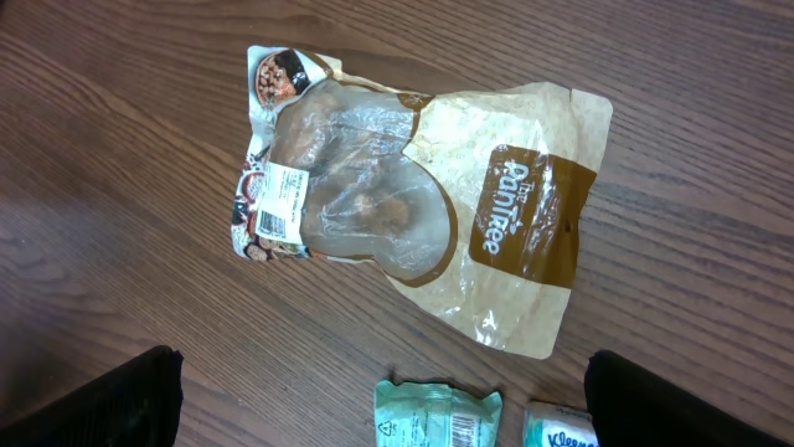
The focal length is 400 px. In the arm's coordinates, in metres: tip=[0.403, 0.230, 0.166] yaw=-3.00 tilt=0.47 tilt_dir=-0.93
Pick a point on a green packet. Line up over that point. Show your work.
Green packet: pixel (431, 415)
Where the gripper would land: (452, 277)
Error right in the image ≈ -0.013 m
Error up in the image ≈ -0.087 m
Image right, in the arm's axes = (cos(yaw), sin(yaw)) = (cos(-3.00), sin(-3.00)) = (-0.990, -0.141)
Image up, in the arm's axes = (-sin(yaw), cos(yaw)) = (0.141, -0.990)
Move = error right × image right + error up × image up = -0.013 × (-0.990, -0.141) + (-0.087) × (0.141, -0.990) = (0.001, 0.088) m
Target = tip + move = (0.403, 0.230) + (0.001, 0.088) = (0.404, 0.318) m
Length of the move = √(0.001² + 0.088²) = 0.088 m
Lined up before the move (within 0.02 m)? 0.088 ≥ 0.02, so no
